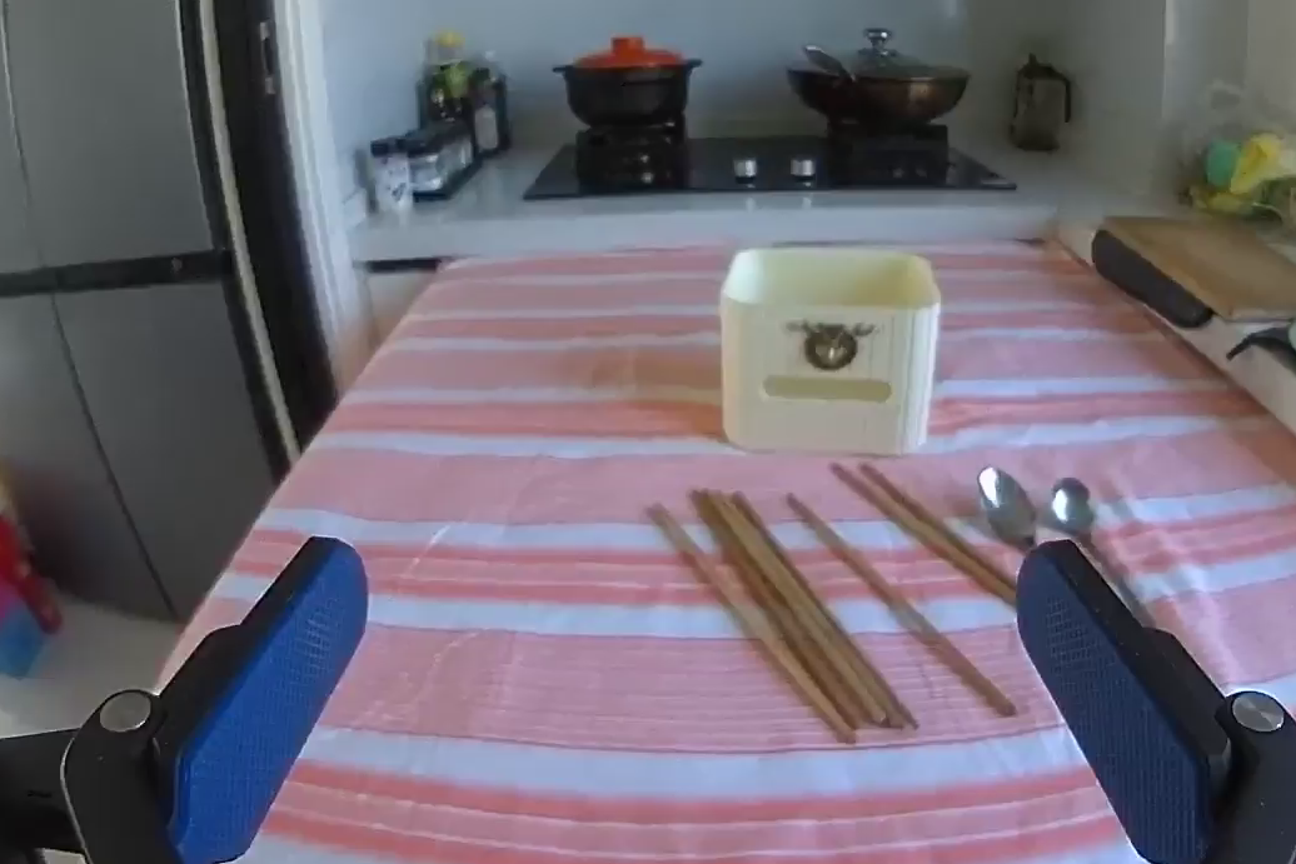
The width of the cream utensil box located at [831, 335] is 6.2 inches.
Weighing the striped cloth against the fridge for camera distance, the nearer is the striped cloth.
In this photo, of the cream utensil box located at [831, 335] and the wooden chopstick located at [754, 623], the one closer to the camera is the wooden chopstick.
